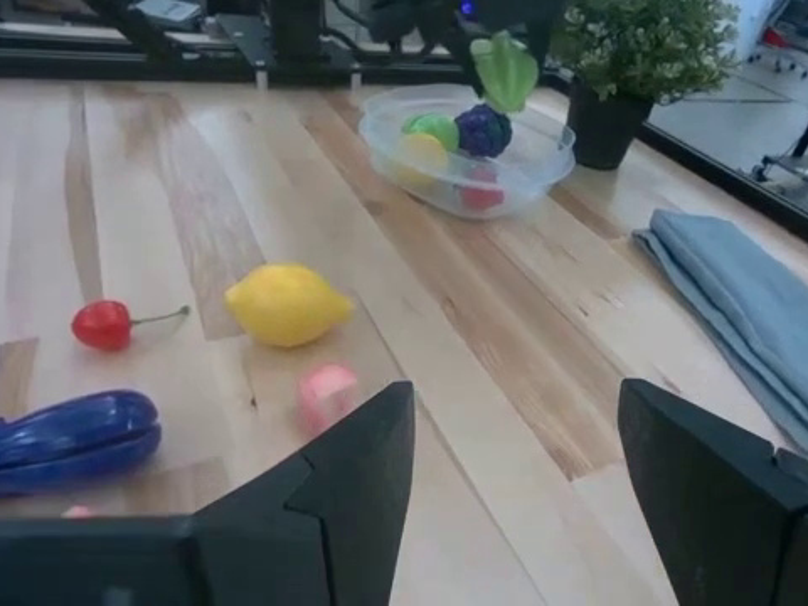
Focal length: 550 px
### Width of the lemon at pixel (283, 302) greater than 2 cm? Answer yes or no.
yes

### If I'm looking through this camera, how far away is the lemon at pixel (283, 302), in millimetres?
That's 269 mm.

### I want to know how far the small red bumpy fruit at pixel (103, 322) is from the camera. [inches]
About 10.1 in from the camera.

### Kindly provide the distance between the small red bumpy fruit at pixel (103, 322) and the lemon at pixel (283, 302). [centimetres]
Straight line: 8.4 cm.

